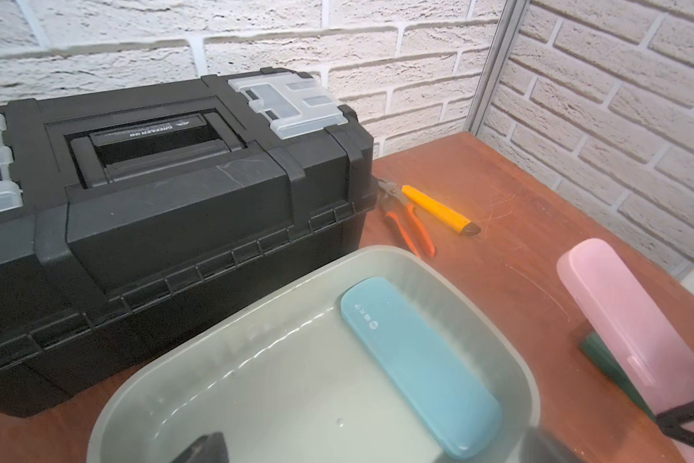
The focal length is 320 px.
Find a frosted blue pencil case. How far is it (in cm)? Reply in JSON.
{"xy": [457, 409], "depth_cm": 33.3}
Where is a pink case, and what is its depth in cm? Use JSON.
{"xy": [669, 377], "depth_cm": 26.4}
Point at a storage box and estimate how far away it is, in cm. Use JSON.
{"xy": [135, 209], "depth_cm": 24.0}
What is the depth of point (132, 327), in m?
0.284
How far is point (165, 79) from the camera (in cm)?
37.7
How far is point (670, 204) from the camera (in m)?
0.568
